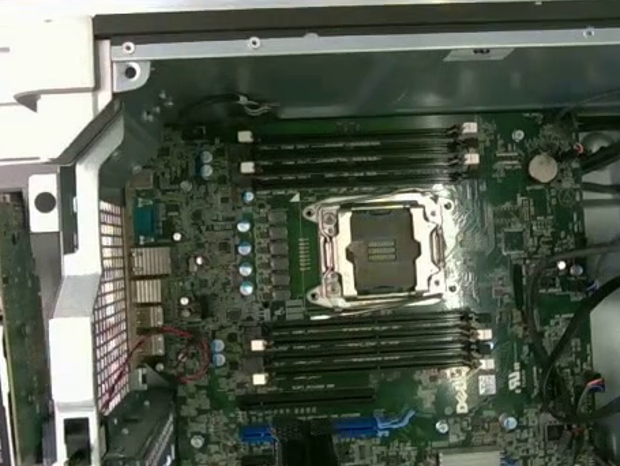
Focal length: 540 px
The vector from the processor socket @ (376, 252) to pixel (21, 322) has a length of 0.225 m.
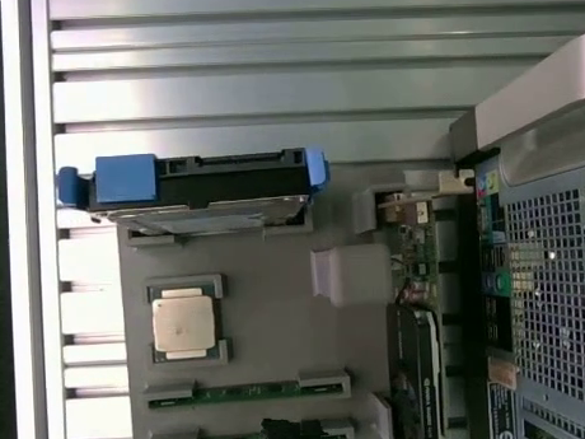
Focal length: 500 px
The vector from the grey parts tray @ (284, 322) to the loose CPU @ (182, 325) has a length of 0.074 m.
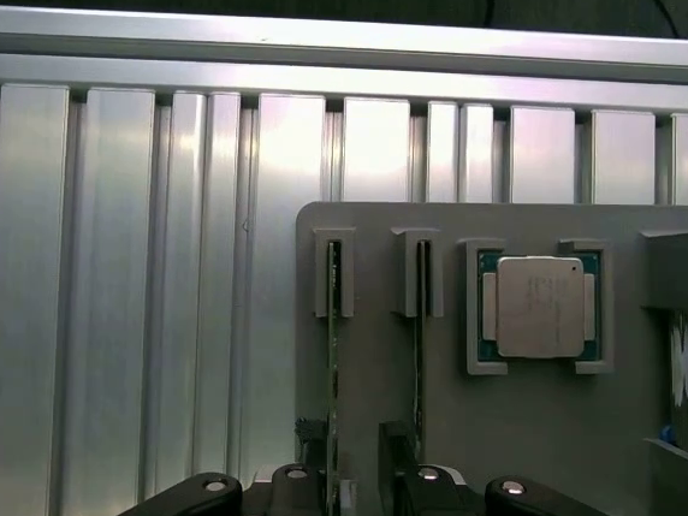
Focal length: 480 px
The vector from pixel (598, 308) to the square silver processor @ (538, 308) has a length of 0.029 m.
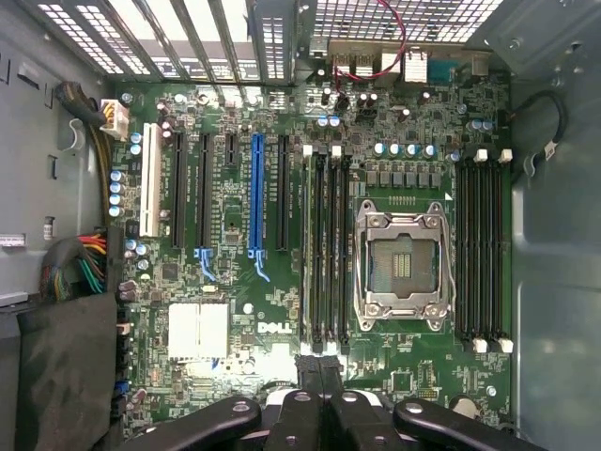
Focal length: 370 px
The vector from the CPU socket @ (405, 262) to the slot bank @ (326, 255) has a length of 0.064 m.
